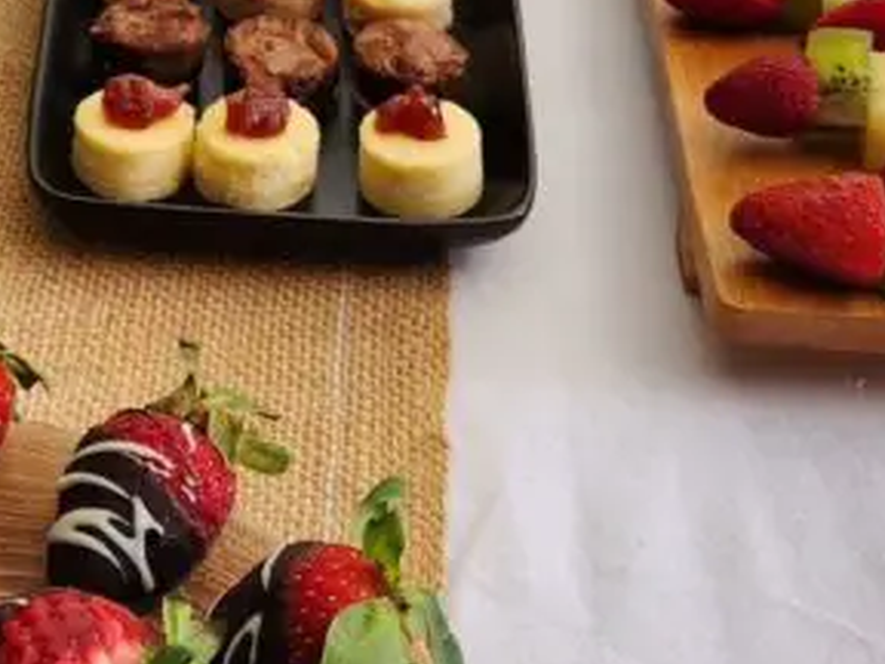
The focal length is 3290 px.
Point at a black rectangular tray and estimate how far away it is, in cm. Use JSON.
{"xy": [348, 106], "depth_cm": 96.4}
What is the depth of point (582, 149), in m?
0.97
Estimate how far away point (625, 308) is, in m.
0.92
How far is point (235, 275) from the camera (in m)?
0.92
